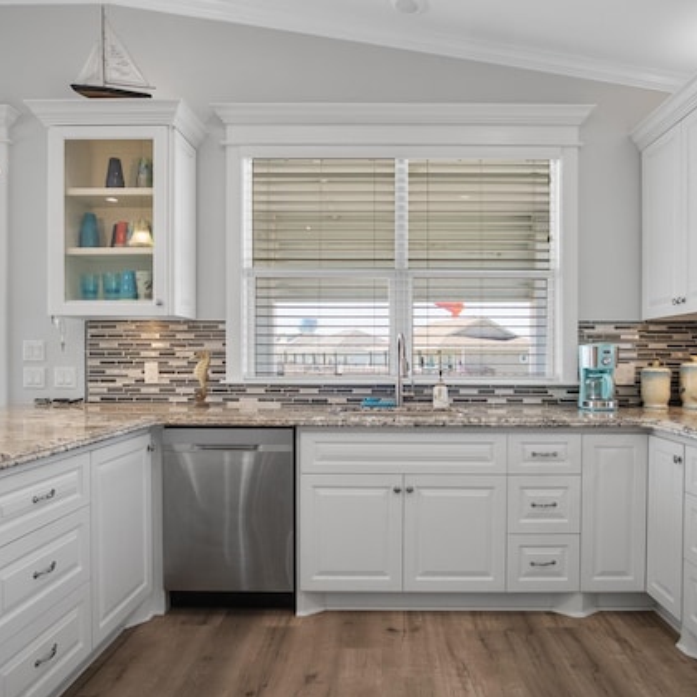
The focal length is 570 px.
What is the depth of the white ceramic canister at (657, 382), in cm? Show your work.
Opposite edges: (657, 360), (655, 409)
Physical span ≈ 25.2 cm
Span in pixels = √((657 − 655)² + (409 − 360)²) = 49 px
Depth = focal length × physical span ÷ span in pixels = 570 × 25.2 ÷ 49 = 293.1 cm
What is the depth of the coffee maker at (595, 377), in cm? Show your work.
Opposite edges: (598, 343), (598, 412)
Physical span ≈ 34.5 cm
Span in pixels = 412 − 343 = 69 px
Depth = focal length × physical span ÷ span in pixels = 570 × 34.5 ÷ 69 = 285.0 cm
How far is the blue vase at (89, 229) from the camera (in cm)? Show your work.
Opposite edges: (89, 212), (89, 247)
Physical span ≈ 18.1 cm
Span in pixels = 247 − 212 = 35 px
Depth = focal length × physical span ÷ span in pixels = 570 × 18.1 ÷ 35 = 294.8 cm
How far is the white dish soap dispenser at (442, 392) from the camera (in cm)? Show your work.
Opposite edges: (441, 370), (442, 410)
Physical span ≈ 20.2 cm
Span in pixels = √((442 − 441)² + (410 − 370)²) = 40 px
Depth = focal length × physical span ÷ span in pixels = 570 × 20.2 ÷ 40 = 287.9 cm
